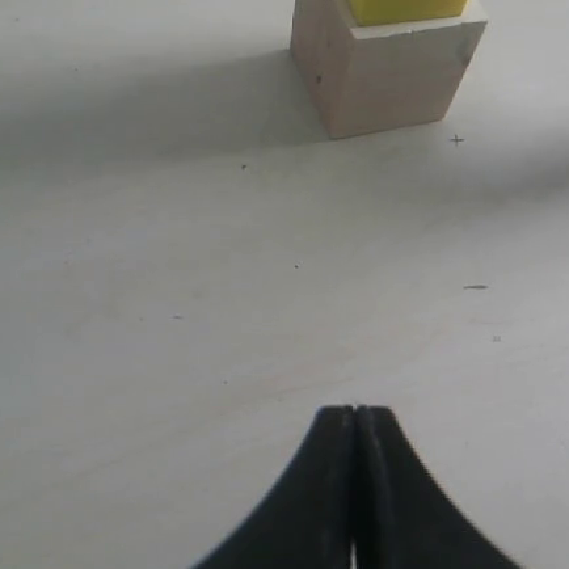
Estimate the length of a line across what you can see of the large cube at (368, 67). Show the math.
Physical span ≈ 10.3 cm
Endpoints: (299, 67), (466, 67)
Span in pixels = 466 − 299 = 167 px
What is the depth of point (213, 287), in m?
0.335
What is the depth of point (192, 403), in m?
0.306
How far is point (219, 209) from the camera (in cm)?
35.7
